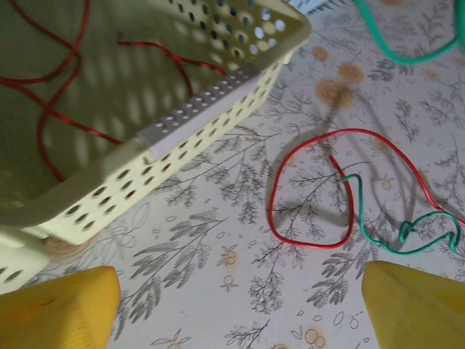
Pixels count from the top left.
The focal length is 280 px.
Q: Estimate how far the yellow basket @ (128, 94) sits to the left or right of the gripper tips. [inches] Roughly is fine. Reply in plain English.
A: About 4 inches to the left, I think.
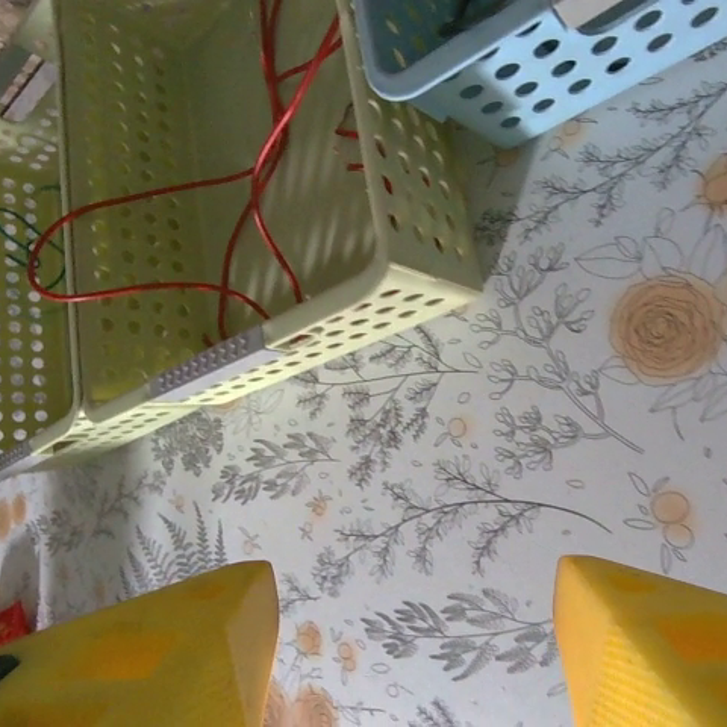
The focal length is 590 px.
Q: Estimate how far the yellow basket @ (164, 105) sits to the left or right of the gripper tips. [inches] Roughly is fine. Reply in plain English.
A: About 6 inches to the left, I think.
